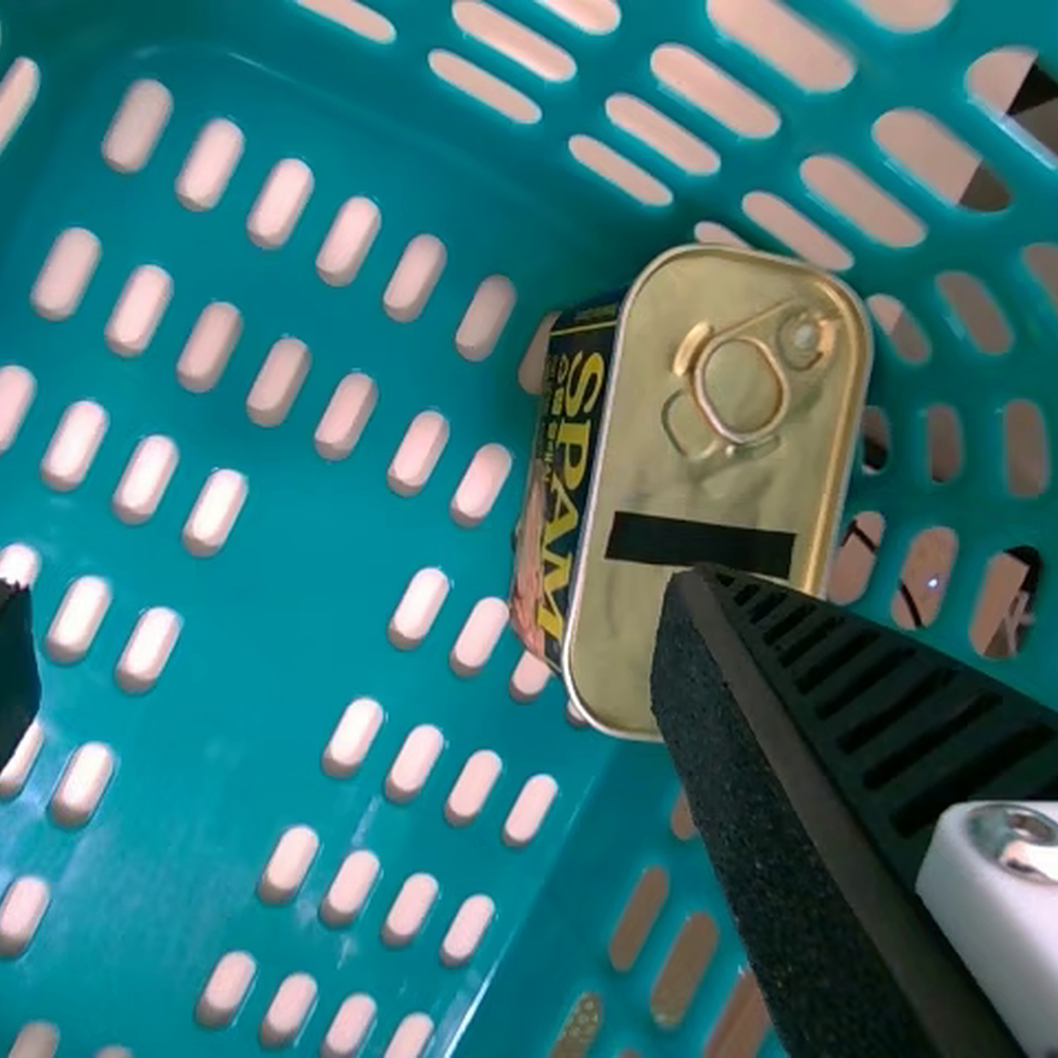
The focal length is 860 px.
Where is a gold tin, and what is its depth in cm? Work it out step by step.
Location: (724, 450)
Edges: (634, 738), (732, 248)
Size in pixels = sqrt((732 - 634)^2 + (738 - 248)^2) = 500 px
True size ≈ 10.2 cm
Depth = focal length * true size / size in pixels = 860 * 10.2 / 500 = 17.5 cm
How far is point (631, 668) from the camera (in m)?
0.18
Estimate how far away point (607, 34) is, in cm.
14.9
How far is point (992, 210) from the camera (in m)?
0.14
